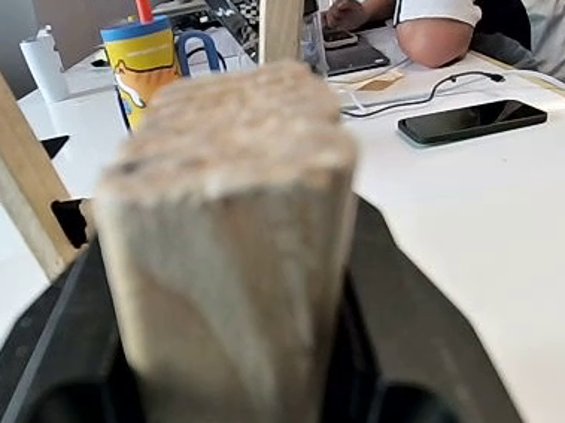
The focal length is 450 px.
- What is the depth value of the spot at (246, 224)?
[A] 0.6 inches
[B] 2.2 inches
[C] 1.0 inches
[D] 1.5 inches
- B
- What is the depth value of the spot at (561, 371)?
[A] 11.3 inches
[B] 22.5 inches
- A
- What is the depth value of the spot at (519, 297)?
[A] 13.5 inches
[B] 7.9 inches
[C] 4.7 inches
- A
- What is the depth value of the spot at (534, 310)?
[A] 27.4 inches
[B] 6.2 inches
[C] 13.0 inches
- C
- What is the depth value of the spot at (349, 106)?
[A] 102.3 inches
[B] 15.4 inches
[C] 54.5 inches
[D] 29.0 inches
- D
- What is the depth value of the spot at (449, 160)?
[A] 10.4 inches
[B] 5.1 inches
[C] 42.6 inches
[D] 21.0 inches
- D
